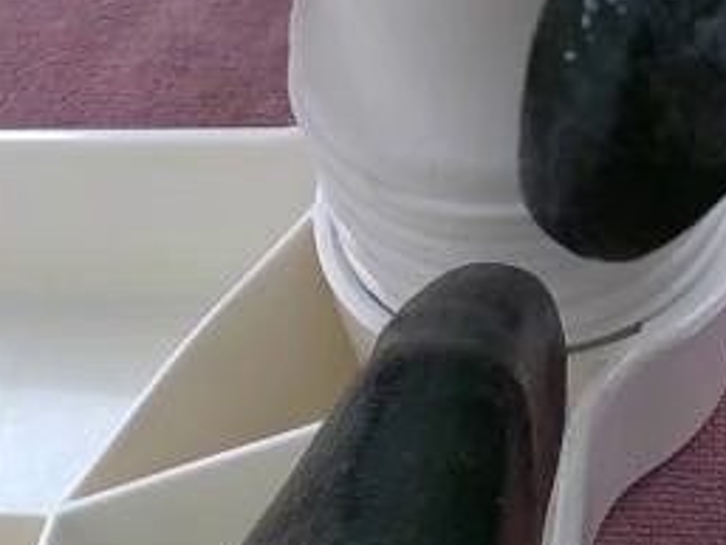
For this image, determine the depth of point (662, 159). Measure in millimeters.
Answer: The z-distance from the camera to point (662, 159) is 60 mm.
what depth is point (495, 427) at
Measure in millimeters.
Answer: Measured from the camera, point (495, 427) is 72 mm away.
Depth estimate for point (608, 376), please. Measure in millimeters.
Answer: In camera coordinates, point (608, 376) has a depth of 128 mm.
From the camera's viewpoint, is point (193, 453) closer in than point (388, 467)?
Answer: no
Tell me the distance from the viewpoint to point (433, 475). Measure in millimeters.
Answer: In camera coordinates, point (433, 475) has a depth of 66 mm.
